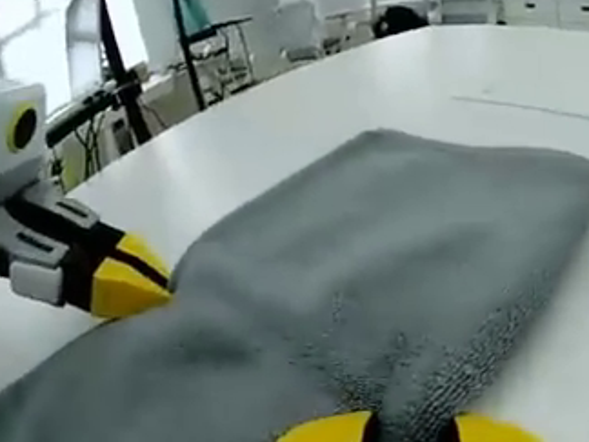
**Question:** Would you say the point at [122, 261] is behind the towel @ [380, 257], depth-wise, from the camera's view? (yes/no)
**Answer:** yes

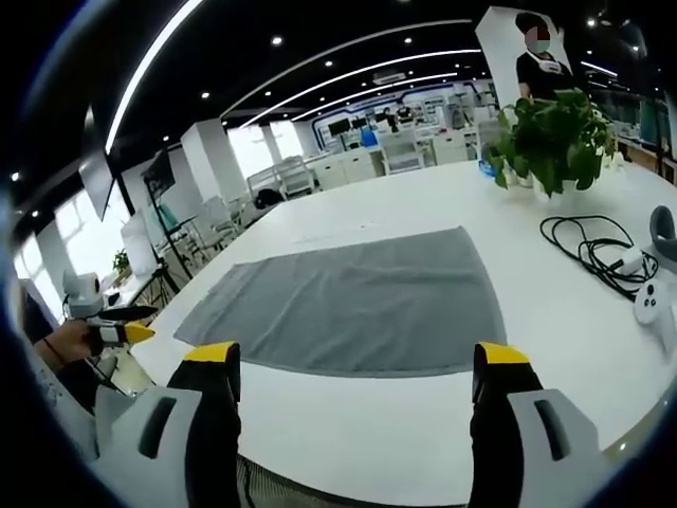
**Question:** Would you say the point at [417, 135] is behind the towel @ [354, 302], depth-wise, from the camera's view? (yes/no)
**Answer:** yes

